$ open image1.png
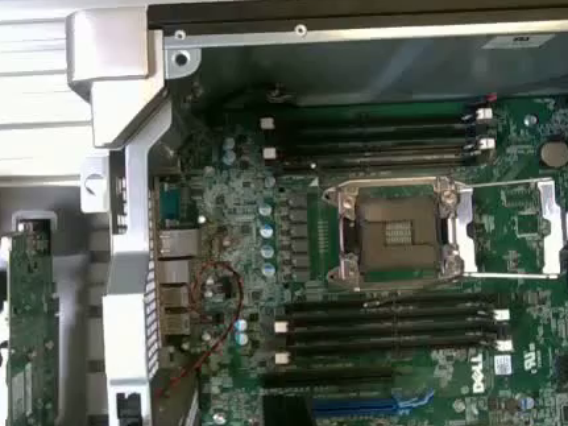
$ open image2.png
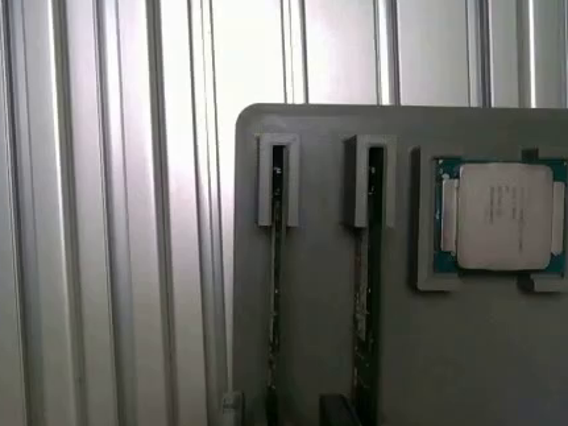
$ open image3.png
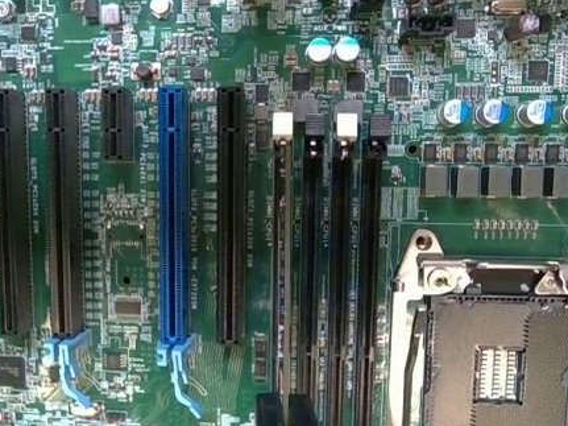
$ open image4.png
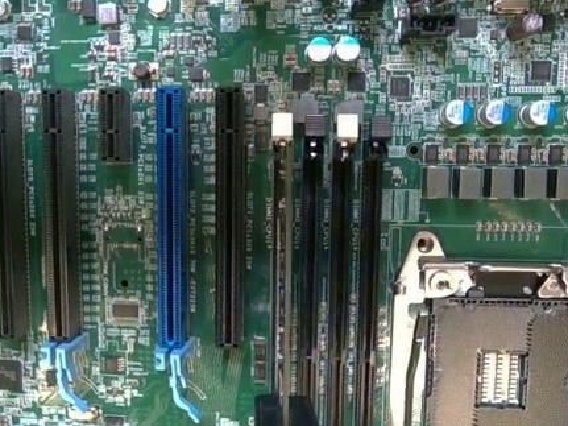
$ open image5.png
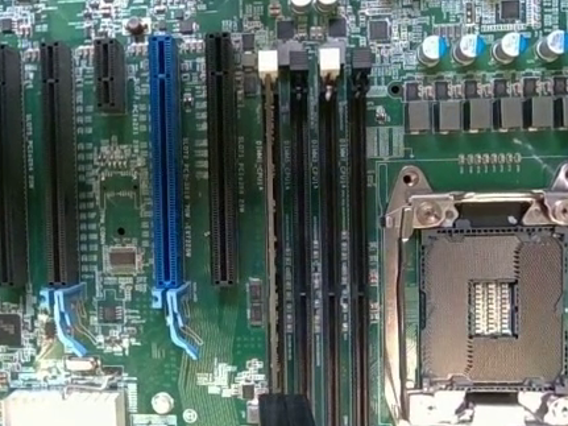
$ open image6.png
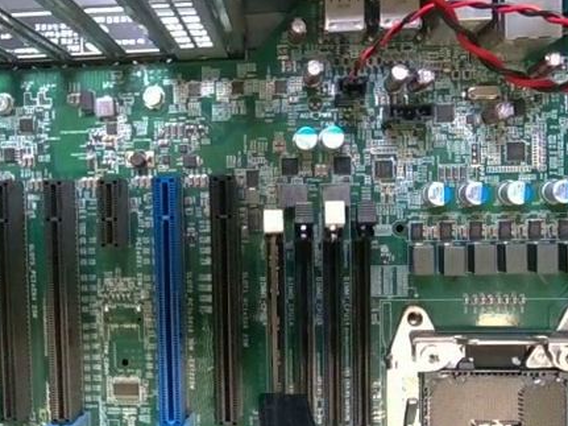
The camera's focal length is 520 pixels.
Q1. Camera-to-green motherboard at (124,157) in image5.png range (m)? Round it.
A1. 0.19

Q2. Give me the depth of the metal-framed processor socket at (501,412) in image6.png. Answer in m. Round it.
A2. 0.19

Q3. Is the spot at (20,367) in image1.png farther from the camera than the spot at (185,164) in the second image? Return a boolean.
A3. true

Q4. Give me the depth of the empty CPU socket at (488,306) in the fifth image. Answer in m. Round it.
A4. 0.19

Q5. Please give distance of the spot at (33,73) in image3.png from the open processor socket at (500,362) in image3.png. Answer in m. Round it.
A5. 0.20

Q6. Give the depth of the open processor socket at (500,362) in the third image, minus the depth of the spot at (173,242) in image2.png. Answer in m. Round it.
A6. -0.03

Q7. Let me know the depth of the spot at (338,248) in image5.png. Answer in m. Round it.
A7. 0.19

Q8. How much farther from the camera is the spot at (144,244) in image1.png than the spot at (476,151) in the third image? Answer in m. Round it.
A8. 0.04

